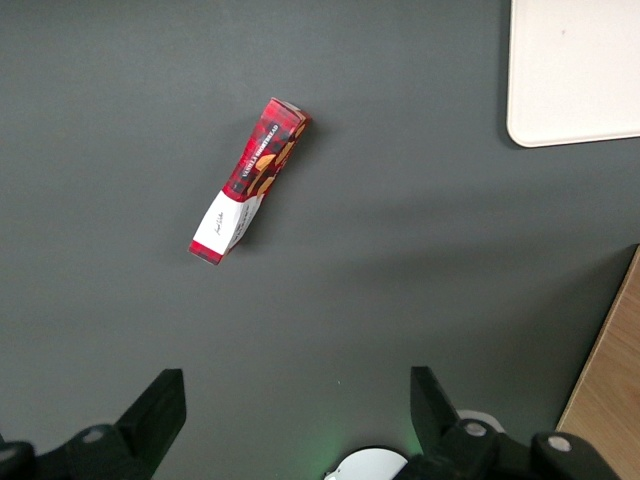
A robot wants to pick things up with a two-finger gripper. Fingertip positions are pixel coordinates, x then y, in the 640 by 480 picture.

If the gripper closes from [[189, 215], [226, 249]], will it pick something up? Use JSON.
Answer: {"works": false, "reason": "finger_hits_object"}

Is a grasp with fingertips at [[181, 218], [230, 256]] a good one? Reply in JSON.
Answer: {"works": false, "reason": "off_balance"}

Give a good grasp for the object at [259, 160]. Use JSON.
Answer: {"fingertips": [[224, 157], [265, 210]]}

